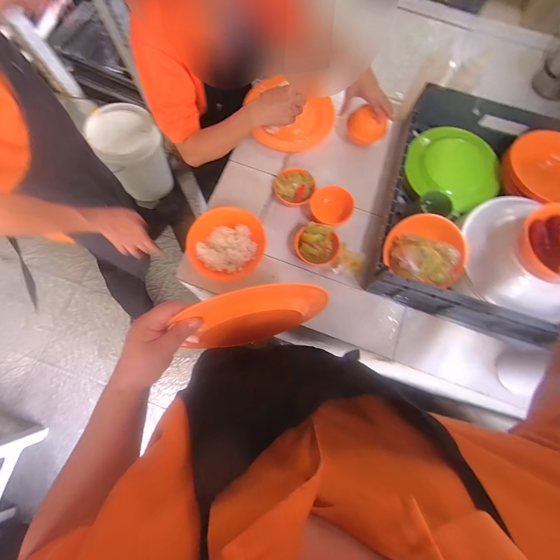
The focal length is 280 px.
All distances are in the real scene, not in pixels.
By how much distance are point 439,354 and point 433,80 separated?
741 millimetres

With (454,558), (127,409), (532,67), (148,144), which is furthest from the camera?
(148,144)

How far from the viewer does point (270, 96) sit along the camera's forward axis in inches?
22.07

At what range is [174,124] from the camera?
648 millimetres

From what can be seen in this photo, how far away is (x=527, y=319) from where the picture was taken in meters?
0.556

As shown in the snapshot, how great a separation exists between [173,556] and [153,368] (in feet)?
0.650

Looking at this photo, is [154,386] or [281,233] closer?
[281,233]

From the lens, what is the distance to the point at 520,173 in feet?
2.612

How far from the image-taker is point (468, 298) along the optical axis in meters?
0.558

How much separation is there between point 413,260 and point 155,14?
0.719 meters

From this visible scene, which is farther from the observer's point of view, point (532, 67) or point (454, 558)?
point (532, 67)

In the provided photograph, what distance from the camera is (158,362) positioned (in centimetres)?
33.4

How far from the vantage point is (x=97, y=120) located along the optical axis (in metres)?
1.259

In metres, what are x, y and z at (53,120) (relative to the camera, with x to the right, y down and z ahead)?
(-0.486, -0.343, 0.593)

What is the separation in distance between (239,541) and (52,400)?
167.2 cm

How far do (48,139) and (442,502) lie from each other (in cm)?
86.0

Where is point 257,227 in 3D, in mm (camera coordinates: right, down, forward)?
(-50, -119, 627)

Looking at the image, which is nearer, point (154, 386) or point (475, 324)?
point (475, 324)

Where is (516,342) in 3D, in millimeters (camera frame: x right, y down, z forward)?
(549, 145, 640)

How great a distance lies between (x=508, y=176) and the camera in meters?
0.716

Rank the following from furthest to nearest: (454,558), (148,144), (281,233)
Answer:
(148,144), (281,233), (454,558)

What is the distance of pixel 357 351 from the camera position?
47.3cm

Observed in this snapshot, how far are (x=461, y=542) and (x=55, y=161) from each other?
86.1cm
